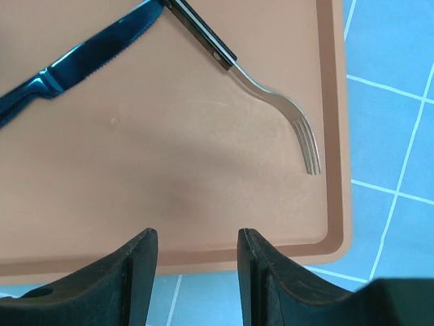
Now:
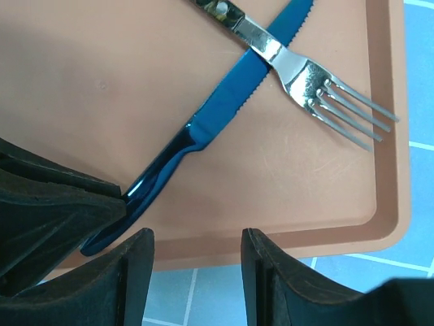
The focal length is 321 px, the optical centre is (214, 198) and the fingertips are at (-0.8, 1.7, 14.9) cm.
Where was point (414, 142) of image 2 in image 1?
[355, 180]
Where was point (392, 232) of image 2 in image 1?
[339, 249]
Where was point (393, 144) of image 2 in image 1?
[340, 179]
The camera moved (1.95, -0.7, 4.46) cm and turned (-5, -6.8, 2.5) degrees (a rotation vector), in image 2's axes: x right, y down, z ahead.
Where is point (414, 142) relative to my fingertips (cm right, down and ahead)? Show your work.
Same point in image 1: (355, 180)
Lens distortion: small
Without the rotation = (355, 180) rotated by (5, 6.8, -2.5) degrees = (403, 142)
Parallax in x = 403 − 414 = -11 px
Pixels from centre = 403 − 214 = 189 px
Depth = (focal length × move right − pixels from centre × move ahead) ÷ parallax = (321 × 1.95 − 189 × 4.46) ÷ (-11) = (625.95 − 842.94) ÷ (-11) = -216.99 ÷ (-11) = 19.7 cm
Right of the camera = (x − centre x) × depth ÷ focal length = (414 − 214) × 19.7 ÷ 321 = 12.3 cm
Down from the camera = (y − centre y) × depth ÷ focal length = (142 − 198) × 19.7 ÷ 321 = -3.4 cm
Offset = (right, down, depth) − fingertips = (12.3, -3.4, 19.7) − (-0.8, 1.7, 14.9) = (13.1, -5.1, 4.8) cm
Between the fingers? no
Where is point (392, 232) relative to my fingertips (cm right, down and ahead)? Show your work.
Same point in image 1: (339, 249)
Lens distortion: small
Without the rotation = (339, 249) rotated by (5, 6.8, -2.5) degrees = (385, 216)
Parallax in y = 216 − 232 = -16 px
Pixels from centre = 216 − 198 = 18 px
Depth = (focal length × move down − pixels from centre × move ahead) ÷ parallax = (321 × (-0.7) − 18 × 4.46) ÷ (-16) = (-224.7 − 80.28) ÷ (-16) = -304.98 ÷ (-16) = 19.1 cm
Right of the camera = (x − centre x) × depth ÷ focal length = (392 − 214) × 19.1 ÷ 321 = 10.6 cm
Down from the camera = (y − centre y) × depth ÷ focal length = (232 − 198) × 19.1 ÷ 321 = 2.0 cm
Offset = (right, down, depth) − fingertips = (10.6, 2.0, 19.1) − (-0.8, 1.7, 14.9) = (11.4, 0.3, 4.2) cm
Between the fingers? no
